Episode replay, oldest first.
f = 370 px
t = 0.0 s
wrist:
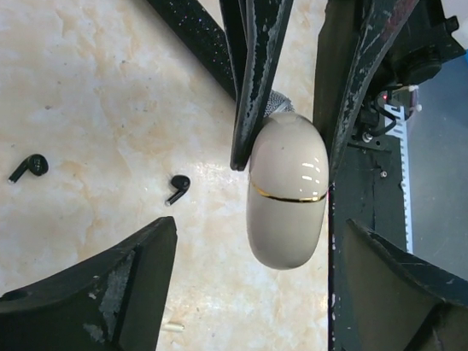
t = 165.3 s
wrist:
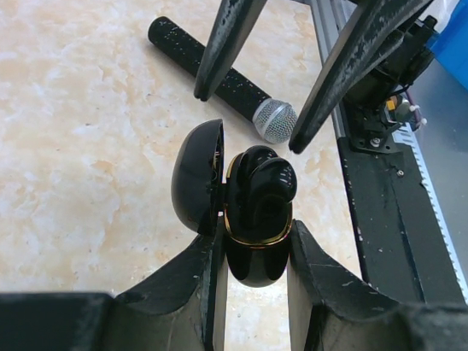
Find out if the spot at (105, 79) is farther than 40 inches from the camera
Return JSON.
{"value": false}

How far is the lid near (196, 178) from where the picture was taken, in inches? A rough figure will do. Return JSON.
{"value_in": 4}

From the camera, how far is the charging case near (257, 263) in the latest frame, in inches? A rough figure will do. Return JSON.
{"value_in": 5}

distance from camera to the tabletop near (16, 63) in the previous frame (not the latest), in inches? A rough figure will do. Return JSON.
{"value_in": 13}

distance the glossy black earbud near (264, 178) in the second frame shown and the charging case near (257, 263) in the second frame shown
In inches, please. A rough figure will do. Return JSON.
{"value_in": 1}

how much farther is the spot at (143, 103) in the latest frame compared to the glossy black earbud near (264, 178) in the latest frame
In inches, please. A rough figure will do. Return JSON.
{"value_in": 13}

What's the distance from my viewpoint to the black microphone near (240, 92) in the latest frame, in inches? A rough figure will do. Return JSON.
{"value_in": 18}

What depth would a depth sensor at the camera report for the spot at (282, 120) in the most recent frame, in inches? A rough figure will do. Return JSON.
{"value_in": 17}

